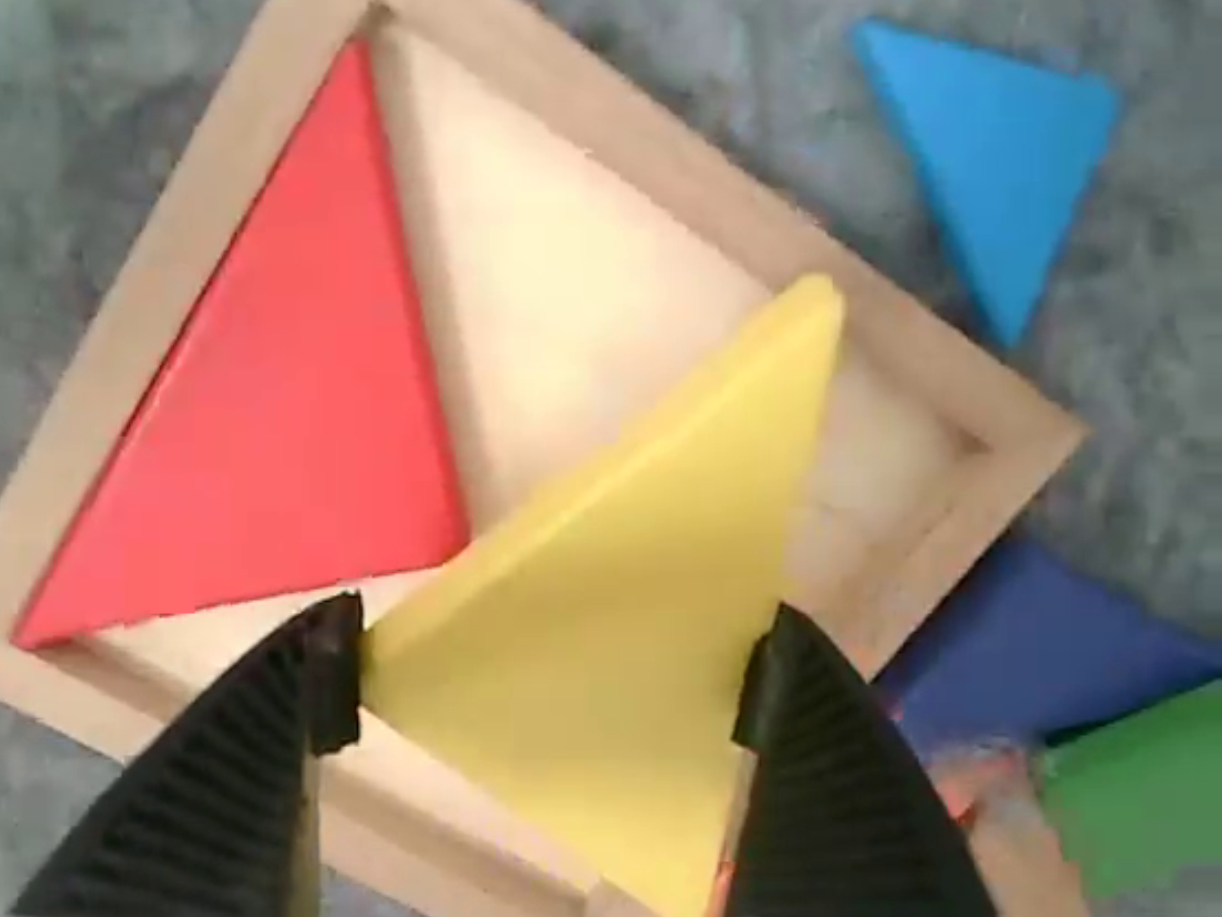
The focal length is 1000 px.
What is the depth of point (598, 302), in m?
0.143
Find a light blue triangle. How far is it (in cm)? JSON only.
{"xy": [1001, 149], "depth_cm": 12.9}
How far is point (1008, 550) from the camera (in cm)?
15.0
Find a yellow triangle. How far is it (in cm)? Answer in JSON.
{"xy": [627, 647], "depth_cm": 12.3}
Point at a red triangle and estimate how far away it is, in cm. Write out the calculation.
Pixel: (268, 472)
Edges: (180, 337), (459, 495)
Span in pixels = √((459 − 180)² + (495 − 337)²) = 321 px
Actual span ≈ 4.5 cm
Distance = focal length × actual span / span in pixels = 1000 × 4.5 / 321 = 14.0 cm
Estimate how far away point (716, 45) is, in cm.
13.4
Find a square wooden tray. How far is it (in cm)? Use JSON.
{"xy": [142, 313], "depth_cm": 14.0}
